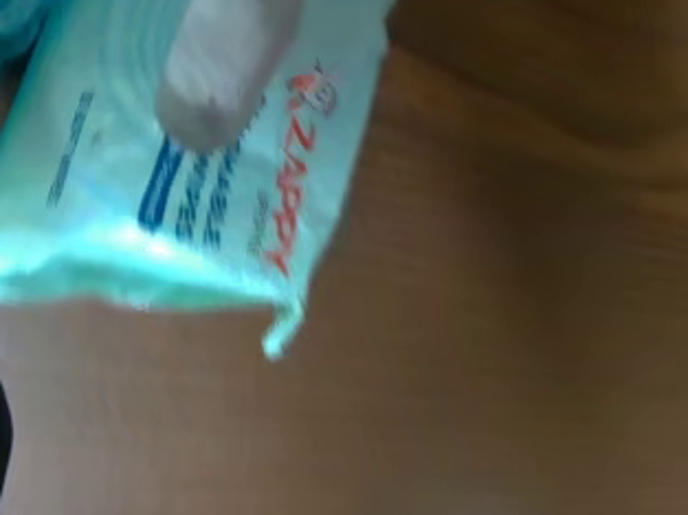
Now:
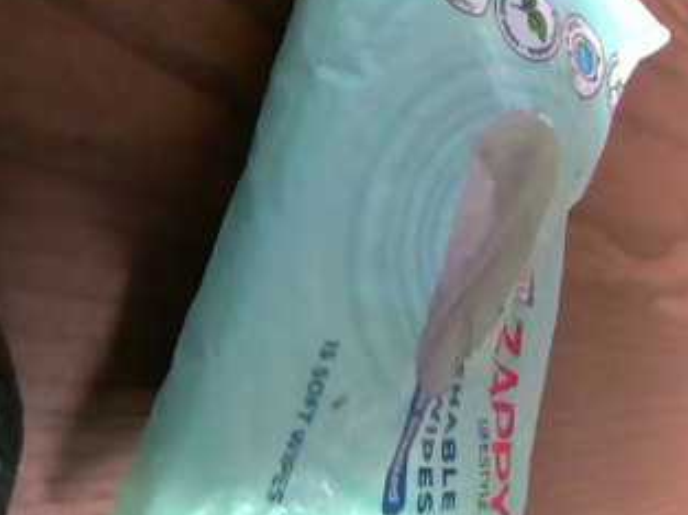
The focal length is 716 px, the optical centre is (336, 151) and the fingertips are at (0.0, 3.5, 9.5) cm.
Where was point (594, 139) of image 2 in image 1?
out of view
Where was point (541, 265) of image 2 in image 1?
[341, 82]
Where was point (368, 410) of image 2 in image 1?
[120, 147]
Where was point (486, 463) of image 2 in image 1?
[262, 223]
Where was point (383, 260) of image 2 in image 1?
[128, 38]
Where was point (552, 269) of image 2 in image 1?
[359, 90]
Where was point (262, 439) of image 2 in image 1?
[42, 158]
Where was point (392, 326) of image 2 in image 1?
[134, 87]
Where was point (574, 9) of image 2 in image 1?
out of view
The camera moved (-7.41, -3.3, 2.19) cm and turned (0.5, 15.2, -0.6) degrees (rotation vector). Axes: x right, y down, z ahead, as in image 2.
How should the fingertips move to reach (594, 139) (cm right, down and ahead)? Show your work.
Same point in image 1: out of view, so can't triangulate
Depth ≈ 12.3 cm
Right of the camera = (x - centre x) * depth / focal length = (594 - 336) * 12.3 / 716 = 4.4 cm
Down from the camera = (y - centre y) * depth / focal length = (139 - 151) * 12.3 / 716 = -0.2 cm
Offset = (right, down, depth) - fingertips = (4.4, -0.2, 12.3) - (0.0, 3.5, 9.5) = (4.4, -3.7, 2.8) cm
Would closing now pinch that exact spot? no
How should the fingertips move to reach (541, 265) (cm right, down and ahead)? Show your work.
Same point in image 1: (341, 82)
Lens distortion: small
Corrected for the turn = (341, 82) rotated by (-0.5, -15.2, 0.6) degrees = (148, 85)
Parallax in x = 148 - 541 = -393 px
Pixels from centre = 148 - 336 = -188 px
Depth = (focal length * move right - pixels from centre * move ahead) / parallax = (716 * (-7.41) - (-188) * 2.19) / (-393) = (-5305.56 - (-411.72)) / (-393) = -4893.84 / (-393) = 12.5 cm
Right of the camera = (x - centre x) * depth / focal length = (541 - 336) * 12.5 / 716 = 3.6 cm
Down from the camera = (y - centre y) * depth / focal length = (265 - 151) * 12.5 / 716 = 2.0 cm
Offset = (right, down, depth) - fingertips = (3.6, 2.0, 12.5) - (0.0, 3.5, 9.5) = (3.6, -1.5, 3.0) cm
Would closing now pinch that exact spot? no
